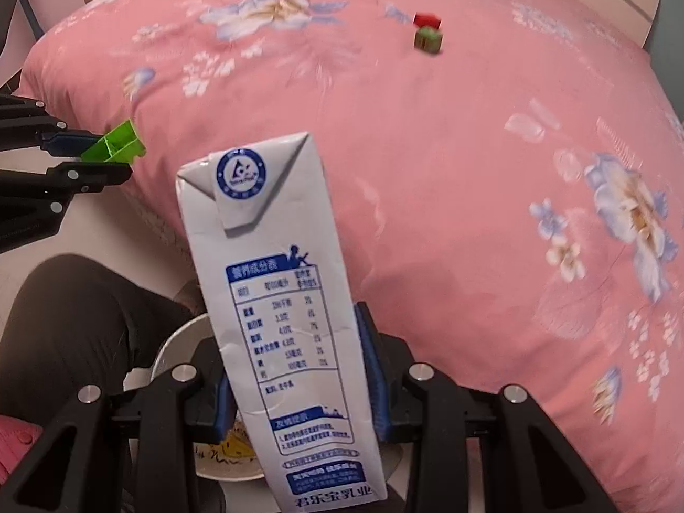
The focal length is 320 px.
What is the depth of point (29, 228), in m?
0.114
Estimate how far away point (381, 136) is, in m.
0.270
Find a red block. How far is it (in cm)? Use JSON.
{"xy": [423, 20], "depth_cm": 38.6}
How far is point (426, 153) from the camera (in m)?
0.261
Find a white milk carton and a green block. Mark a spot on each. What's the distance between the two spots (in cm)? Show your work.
White milk carton: at (256, 206), depth ≈ 7.7 cm
Green block: at (119, 145), depth ≈ 18.7 cm
Gap across the image ≈ 12.3 cm
Depth gap = 18.7 - 7.7 = 11.0 cm
Total distance = sqrt(gap across the image^2 + depth gap^2) = sqrt(12.3^2 + 11.0^2) = 16.5 cm
